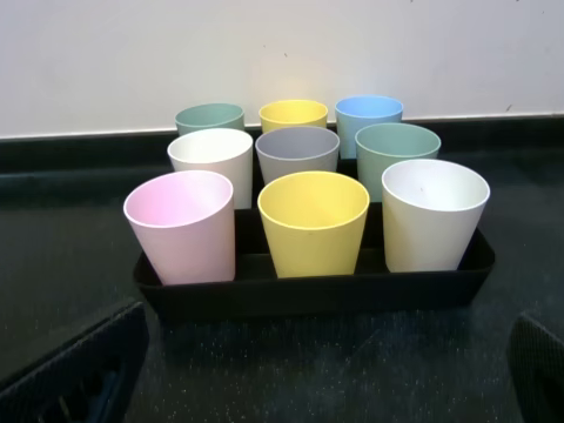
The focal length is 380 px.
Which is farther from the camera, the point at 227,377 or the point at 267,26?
the point at 267,26

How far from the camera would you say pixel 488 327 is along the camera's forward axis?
0.874ft

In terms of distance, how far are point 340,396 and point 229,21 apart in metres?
0.38

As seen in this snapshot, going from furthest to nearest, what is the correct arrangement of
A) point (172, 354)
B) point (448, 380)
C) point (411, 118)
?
point (411, 118) > point (172, 354) > point (448, 380)

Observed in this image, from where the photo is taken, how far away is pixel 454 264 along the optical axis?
0.28 meters

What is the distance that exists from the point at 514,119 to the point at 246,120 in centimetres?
34.3

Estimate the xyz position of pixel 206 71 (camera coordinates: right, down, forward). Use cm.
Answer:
(-8.7, -16.2, 44.6)

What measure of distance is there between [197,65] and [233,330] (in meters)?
0.31

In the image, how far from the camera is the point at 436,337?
263mm

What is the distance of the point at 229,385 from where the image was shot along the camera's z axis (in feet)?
0.81

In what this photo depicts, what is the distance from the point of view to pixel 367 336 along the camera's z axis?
27.1 centimetres

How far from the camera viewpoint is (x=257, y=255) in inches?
13.87

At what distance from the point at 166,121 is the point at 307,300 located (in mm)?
318

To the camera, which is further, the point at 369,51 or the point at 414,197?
the point at 369,51

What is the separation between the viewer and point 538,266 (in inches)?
12.26

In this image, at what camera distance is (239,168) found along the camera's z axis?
1.115ft

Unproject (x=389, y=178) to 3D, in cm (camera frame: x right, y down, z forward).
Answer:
(8.2, -2.6, 28.6)

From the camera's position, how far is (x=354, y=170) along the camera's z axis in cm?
40.1

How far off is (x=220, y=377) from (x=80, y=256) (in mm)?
203

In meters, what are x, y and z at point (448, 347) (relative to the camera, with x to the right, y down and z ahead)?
(0.116, 0.095, 0.257)

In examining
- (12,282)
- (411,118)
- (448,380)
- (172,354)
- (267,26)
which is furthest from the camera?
(411,118)

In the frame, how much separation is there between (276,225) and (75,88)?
1.206ft

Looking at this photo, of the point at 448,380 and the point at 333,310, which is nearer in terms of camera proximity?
the point at 448,380
